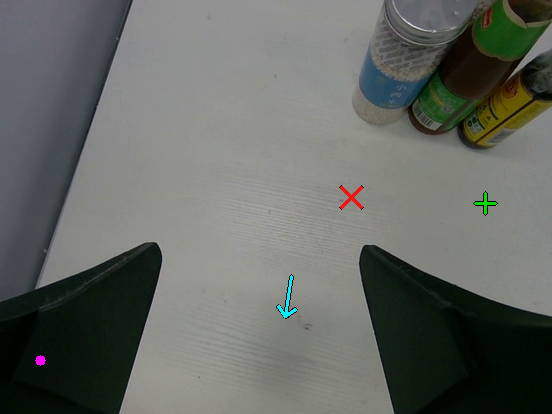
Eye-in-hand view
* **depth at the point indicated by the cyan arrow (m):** 0.326
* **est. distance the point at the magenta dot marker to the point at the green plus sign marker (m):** 0.371
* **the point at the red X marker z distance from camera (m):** 0.342
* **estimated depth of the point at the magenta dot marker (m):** 0.074
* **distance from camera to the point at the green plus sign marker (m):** 0.332
